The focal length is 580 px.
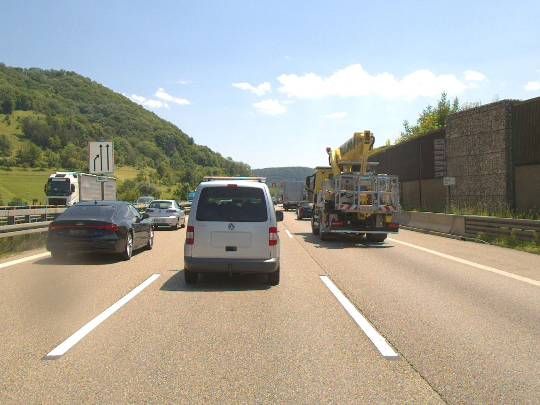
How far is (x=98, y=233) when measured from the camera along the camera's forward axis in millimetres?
13074

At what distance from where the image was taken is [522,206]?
2588 centimetres

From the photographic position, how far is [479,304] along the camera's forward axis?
861cm

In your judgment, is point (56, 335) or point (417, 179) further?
point (417, 179)

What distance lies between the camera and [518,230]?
19.5 metres

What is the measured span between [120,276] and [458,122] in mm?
24493

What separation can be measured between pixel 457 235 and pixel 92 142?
59.2ft

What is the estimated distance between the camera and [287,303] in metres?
8.52

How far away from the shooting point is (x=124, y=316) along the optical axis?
7490 millimetres

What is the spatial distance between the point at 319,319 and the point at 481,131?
24.6 metres

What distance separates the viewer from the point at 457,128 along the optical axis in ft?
103

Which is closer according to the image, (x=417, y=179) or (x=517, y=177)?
(x=517, y=177)

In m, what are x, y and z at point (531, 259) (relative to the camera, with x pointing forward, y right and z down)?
(15.27, 6.90, 1.42)

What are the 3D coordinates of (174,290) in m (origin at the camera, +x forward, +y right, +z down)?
(9.69, -1.61, 1.40)

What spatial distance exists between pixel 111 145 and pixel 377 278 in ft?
68.7

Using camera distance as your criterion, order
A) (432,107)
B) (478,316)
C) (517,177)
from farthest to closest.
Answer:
(432,107) → (517,177) → (478,316)

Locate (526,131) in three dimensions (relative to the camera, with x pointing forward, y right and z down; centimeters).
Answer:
(2652, 1175, -311)

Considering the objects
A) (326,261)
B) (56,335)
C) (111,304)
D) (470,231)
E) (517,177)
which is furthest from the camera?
(517,177)

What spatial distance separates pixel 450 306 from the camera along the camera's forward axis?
27.5 ft

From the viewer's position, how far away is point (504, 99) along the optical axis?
2758 cm

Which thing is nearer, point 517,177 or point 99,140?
point 517,177

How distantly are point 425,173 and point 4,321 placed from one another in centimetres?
3235

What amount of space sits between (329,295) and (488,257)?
8104 millimetres
